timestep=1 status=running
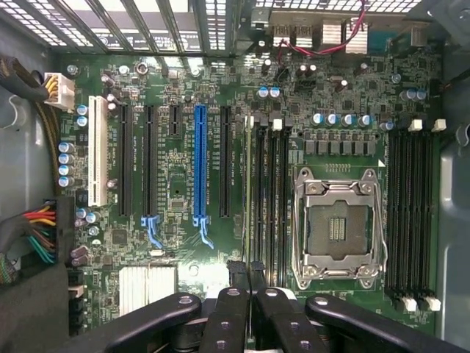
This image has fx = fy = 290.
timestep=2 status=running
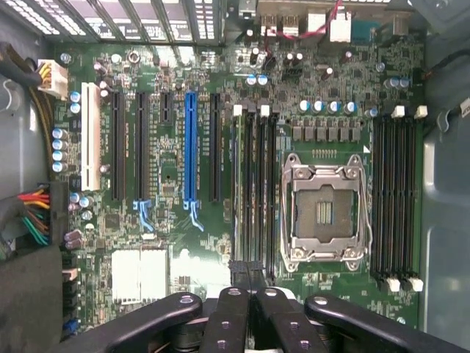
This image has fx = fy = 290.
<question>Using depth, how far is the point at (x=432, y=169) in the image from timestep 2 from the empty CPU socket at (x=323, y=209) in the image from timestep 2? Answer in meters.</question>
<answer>The distance is about 0.104 metres.</answer>
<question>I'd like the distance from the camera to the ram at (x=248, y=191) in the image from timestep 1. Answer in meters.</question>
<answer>The ram at (x=248, y=191) in the image from timestep 1 sits about 0.235 metres away.</answer>
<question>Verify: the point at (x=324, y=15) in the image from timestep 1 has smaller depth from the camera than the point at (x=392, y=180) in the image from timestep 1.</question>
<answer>Yes</answer>
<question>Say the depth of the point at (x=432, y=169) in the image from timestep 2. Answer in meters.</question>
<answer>That's 0.253 metres.</answer>
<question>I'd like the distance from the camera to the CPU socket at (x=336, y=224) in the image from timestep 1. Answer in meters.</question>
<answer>The CPU socket at (x=336, y=224) in the image from timestep 1 sits about 0.243 metres away.</answer>
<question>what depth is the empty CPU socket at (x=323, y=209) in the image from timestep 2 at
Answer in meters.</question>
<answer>It's roughly 0.252 metres from the lens.</answer>
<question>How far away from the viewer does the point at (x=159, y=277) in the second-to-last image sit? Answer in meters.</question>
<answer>About 0.233 metres.</answer>
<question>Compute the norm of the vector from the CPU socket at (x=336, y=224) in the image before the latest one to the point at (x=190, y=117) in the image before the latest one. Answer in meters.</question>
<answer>approx 0.152 metres</answer>
